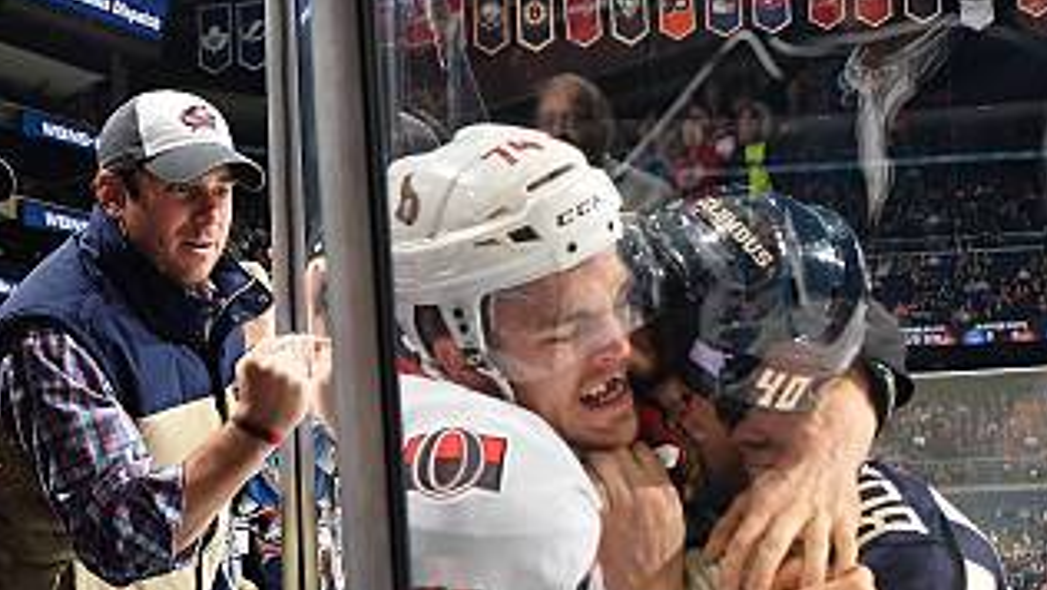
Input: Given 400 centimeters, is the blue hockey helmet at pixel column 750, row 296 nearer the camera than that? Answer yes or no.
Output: Yes
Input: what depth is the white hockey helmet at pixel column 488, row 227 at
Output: Approximately 270 centimeters
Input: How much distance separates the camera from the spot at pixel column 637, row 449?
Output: Approximately 260 centimeters
